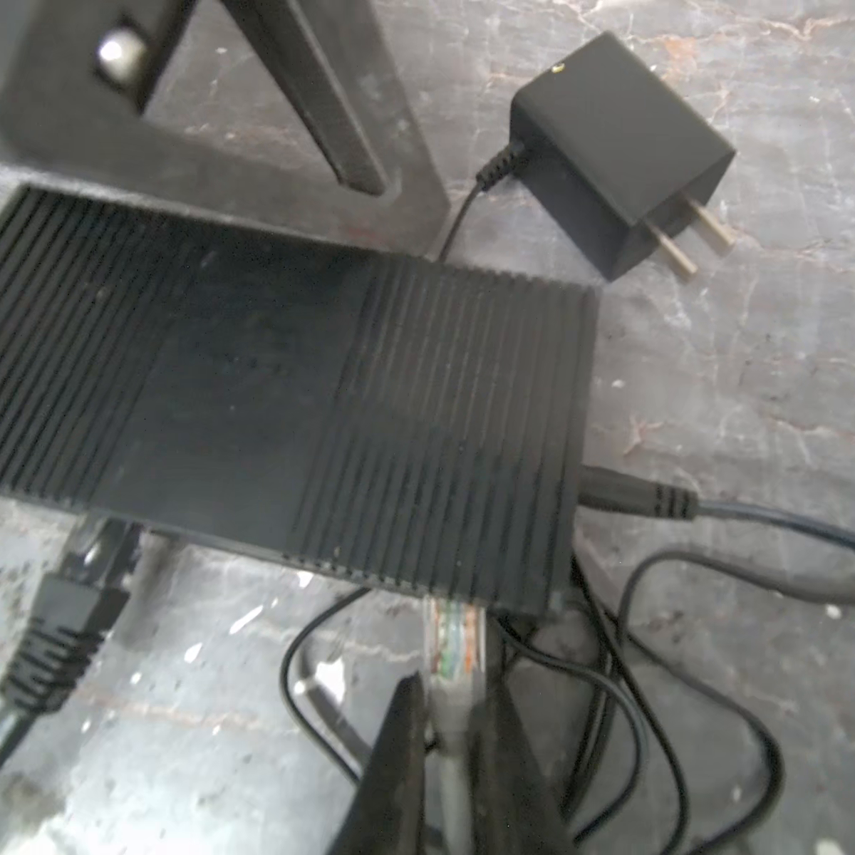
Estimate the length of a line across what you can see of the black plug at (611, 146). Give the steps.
Actual span ≈ 5.4 cm
Edges: (546, 70), (683, 229)
Span in pixels = √((683 − 546)² + (229 − 70)²) = 210 px
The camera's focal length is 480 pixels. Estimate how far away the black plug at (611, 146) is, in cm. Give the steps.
Distance from the camera = focal length × actual span ÷ span in pixels = 480 × 5.4 ÷ 210 = 12.3 cm
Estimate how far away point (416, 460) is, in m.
0.09
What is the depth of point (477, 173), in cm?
15.1
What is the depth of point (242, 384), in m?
0.10
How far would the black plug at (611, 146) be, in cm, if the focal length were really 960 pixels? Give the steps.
Distance from the camera = focal length × actual span ÷ span in pixels = 960 × 5.4 ÷ 210 = 24.7 cm
